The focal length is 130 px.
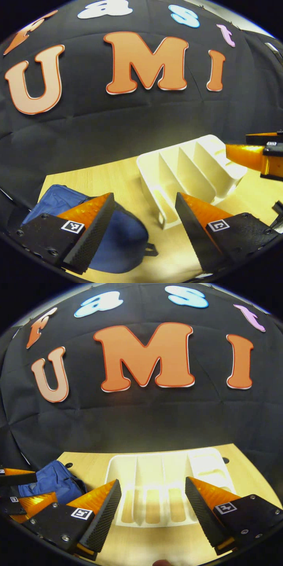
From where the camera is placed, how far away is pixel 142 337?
35.5 centimetres

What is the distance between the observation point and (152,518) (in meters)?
0.30

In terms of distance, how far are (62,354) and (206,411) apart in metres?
0.72

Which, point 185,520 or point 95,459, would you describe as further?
point 95,459

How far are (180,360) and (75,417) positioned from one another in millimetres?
559

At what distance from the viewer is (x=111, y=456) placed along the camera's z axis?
67.6cm

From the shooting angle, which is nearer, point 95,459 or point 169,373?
point 169,373

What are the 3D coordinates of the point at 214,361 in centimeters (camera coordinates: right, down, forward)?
(27.9, -28.2, 37.5)

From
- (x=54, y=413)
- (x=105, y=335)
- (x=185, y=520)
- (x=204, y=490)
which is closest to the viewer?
(x=204, y=490)

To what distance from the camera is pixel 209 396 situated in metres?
0.45

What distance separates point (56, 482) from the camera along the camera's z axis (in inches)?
13.27

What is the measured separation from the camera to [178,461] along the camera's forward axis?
1.207 ft

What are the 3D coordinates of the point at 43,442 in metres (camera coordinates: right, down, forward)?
(-0.632, 0.124, 0.619)

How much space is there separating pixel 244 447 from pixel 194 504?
740 mm

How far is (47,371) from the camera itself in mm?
452

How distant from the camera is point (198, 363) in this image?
1.279 feet

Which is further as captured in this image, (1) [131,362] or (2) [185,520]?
(1) [131,362]

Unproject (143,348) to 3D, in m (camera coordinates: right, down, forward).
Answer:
(0.004, -0.310, 0.379)

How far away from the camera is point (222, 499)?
0.239ft

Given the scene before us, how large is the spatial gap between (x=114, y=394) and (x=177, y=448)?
0.42 meters

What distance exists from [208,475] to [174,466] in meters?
0.12

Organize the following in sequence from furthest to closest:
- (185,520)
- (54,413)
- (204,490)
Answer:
(54,413)
(185,520)
(204,490)

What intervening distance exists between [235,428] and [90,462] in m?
0.81
